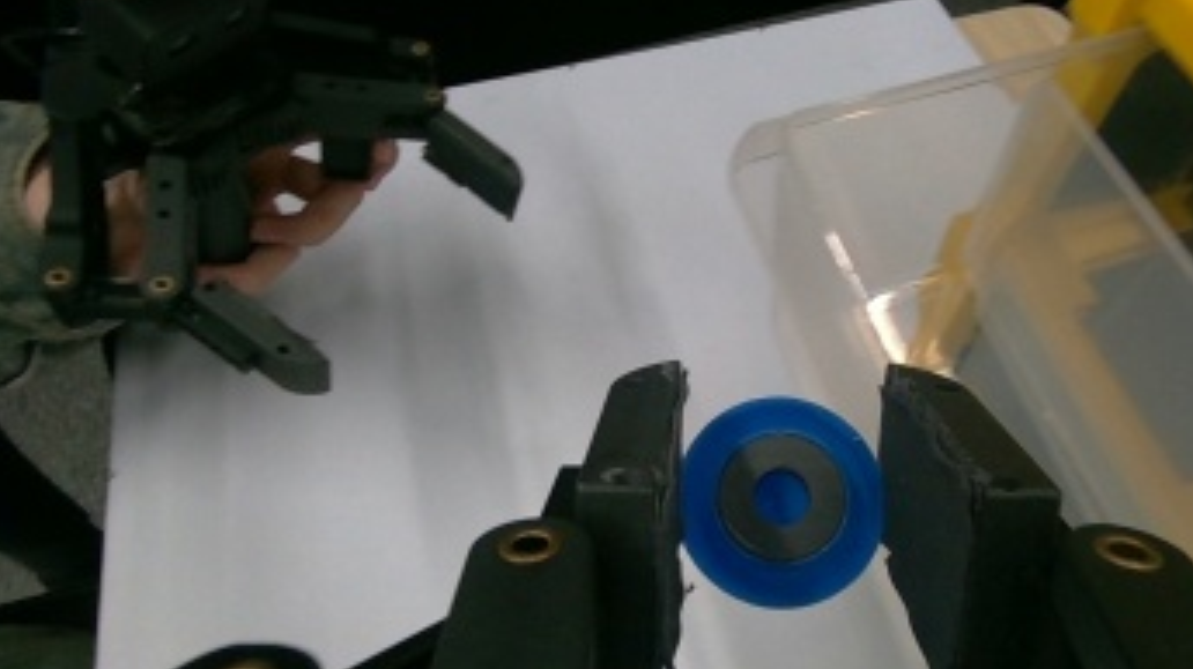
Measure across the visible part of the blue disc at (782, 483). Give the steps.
Actual span ≈ 2.3 cm
Endpoints: (782, 400), (782, 608)
Span in the image = 608 − 400 = 208 px
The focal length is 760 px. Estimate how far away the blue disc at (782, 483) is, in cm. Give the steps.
Depth = focal length × actual span / span in the image = 760 × 2.3 / 208 = 8.4 cm
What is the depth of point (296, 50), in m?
0.258
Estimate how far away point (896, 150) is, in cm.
18.7
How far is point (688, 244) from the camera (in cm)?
40.0
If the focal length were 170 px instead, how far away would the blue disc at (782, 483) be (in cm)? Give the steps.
Depth = focal length × actual span / span in the image = 170 × 2.3 / 208 = 1.9 cm
